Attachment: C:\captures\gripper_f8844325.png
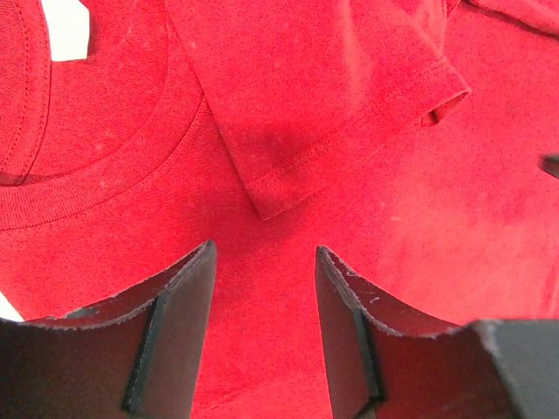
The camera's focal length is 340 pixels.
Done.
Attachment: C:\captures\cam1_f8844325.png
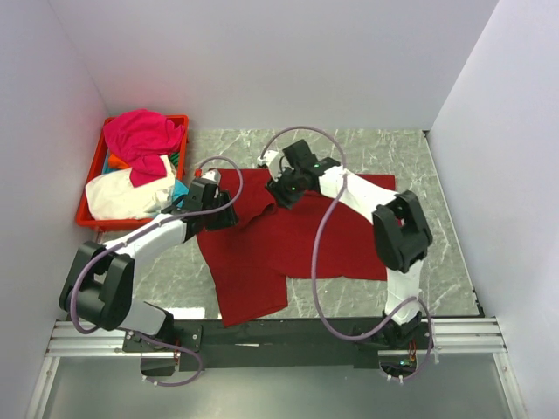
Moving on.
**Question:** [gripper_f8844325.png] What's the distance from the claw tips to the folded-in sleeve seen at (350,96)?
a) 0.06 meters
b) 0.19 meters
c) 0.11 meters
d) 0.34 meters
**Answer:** c)

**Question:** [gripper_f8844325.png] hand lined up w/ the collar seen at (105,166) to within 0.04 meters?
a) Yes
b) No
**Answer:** b)

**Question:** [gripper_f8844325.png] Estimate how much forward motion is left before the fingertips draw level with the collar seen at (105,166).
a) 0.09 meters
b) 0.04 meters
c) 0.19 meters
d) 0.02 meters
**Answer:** b)

